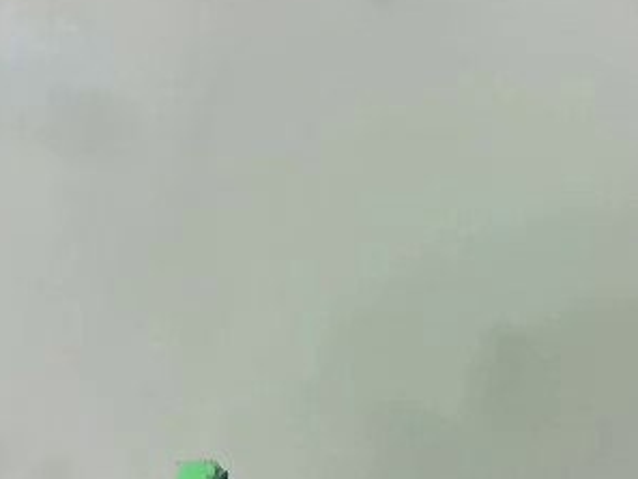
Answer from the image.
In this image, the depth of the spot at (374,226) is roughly 28.9 centimeters.
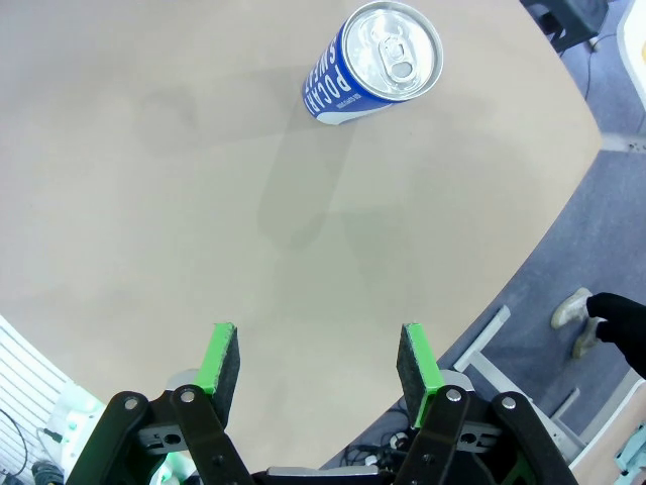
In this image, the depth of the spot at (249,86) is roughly 26.2 centimeters.
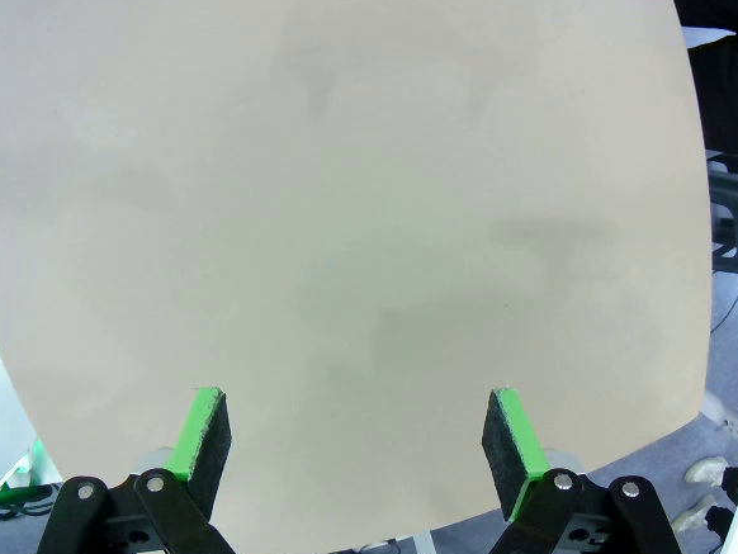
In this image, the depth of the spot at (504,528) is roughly 145.0 centimeters.
